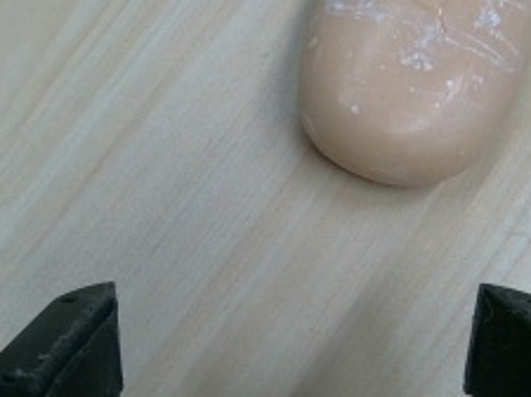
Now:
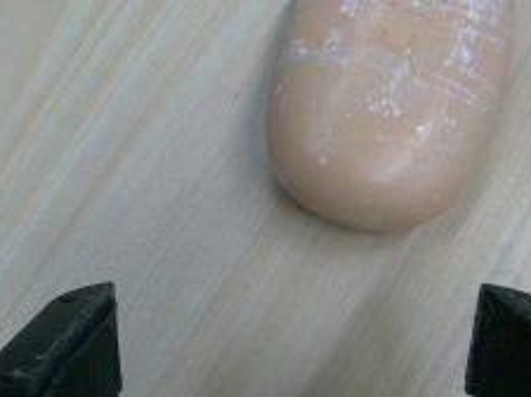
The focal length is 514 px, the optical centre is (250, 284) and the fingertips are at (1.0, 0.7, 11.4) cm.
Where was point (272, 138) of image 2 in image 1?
[304, 89]
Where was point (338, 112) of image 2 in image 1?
[372, 63]
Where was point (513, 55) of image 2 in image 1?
out of view
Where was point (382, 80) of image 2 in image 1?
[414, 36]
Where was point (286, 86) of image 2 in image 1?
[321, 38]
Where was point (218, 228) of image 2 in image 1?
[244, 177]
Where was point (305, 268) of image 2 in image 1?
[328, 219]
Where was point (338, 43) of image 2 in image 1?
[373, 1]
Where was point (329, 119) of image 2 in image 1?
[362, 70]
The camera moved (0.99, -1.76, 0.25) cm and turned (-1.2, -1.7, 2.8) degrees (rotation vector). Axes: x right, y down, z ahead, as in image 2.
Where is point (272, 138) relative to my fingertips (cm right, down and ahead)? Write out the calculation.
Match in image 1: (304, 89)
Lens distortion: small
Corrected for the turn = (304, 89) rotated by (1.2, 1.7, -2.8) degrees = (310, 73)
Disparity in y = 73 - 138 = -65 px
Pixels from centre = 73 - 284 = -211 px
Depth = (focal length * move down - pixels from centre * move ahead) / disparity = (514 * (-1.76) - (-211) * 0.25) / (-65) = (-904.64 - (-52.75)) / (-65) = -851.89 / (-65) = 13.1 cm
Right of the camera = (x - centre x) * depth / focal length = (272 - 250) * 13.1 / 514 = 0.6 cm
Down from the camera = (y - centre y) * depth / focal length = (138 - 284) * 13.1 / 514 = -3.7 cm
From the fingertips = (right, down, depth) - fingertips = (0.6, -3.7, 13.1) - (1.0, 0.7, 11.4) = (-0.4, -4.4, 1.7) cm
If I closed now, would that point be between the fingertips? no
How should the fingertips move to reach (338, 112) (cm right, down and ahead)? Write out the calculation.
Match in image 1: (372, 63)
Lens distortion: small
Corrected for the turn = (372, 63) rotated by (1.2, 1.7, -2.8) degrees = (378, 42)
Disparity in y = 42 - 112 = -70 px
Pixels from centre = 42 - 284 = -242 px
Depth = (focal length * move down - pixels from centre * move ahead) / disparity = (514 * (-1.76) - (-242) * 0.25) / (-70) = (-904.64 - (-60.5)) / (-70) = -844.14 / (-70) = 12.1 cm
Right of the camera = (x - centre x) * depth / focal length = (338 - 250) * 12.1 / 514 = 2.1 cm
Down from the camera = (y - centre y) * depth / focal length = (112 - 284) * 12.1 / 514 = -4.0 cm
From the fingertips = (right, down, depth) - fingertips = (2.1, -4.0, 12.1) - (1.0, 0.7, 11.4) = (1.1, -4.7, 0.7) cm
If I closed now, would that point be between the fingertips? no
